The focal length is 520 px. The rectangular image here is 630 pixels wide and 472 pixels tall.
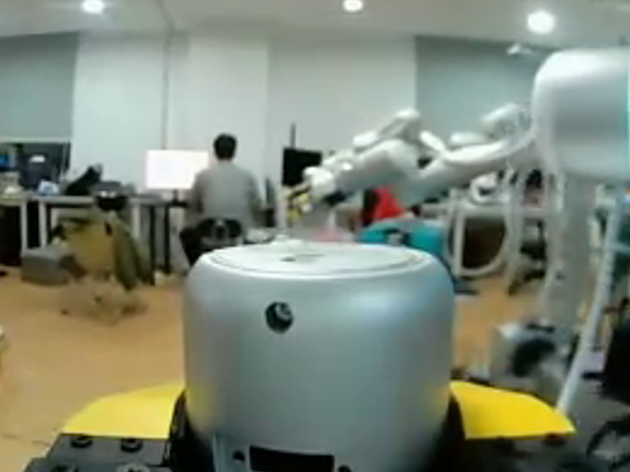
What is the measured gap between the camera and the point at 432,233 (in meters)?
1.46

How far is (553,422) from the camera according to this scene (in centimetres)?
8.3

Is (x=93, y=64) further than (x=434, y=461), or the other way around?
(x=93, y=64)

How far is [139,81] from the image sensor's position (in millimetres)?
4716

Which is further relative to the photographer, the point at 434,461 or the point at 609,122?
the point at 609,122

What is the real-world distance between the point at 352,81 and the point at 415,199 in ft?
11.47

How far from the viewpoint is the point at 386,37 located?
4731 millimetres

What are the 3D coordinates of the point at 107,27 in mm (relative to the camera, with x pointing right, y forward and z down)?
(-2112, 4562, -2038)

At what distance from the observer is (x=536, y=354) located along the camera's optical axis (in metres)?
2.14

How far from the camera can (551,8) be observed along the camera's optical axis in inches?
152.83

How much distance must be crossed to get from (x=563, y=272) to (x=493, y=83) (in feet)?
10.86

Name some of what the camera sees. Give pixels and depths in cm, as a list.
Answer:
- silver inspection probe (318, 468): 7.6 cm

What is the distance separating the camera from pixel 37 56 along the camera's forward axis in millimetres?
4509

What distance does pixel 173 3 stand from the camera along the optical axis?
4.12 m

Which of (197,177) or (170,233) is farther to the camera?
(170,233)

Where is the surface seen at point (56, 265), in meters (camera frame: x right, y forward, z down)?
(-2.148, 3.917, 0.296)

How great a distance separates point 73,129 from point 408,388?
5.32 metres

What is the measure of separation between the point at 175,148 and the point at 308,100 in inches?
54.11
